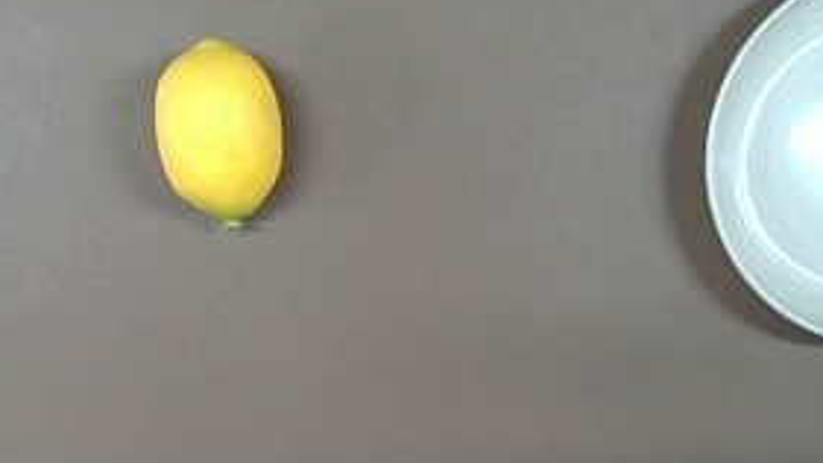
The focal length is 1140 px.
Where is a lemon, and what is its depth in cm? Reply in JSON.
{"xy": [215, 101], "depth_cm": 53.7}
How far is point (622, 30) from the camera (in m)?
0.594
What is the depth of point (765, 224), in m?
0.594
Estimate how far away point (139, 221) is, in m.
0.606
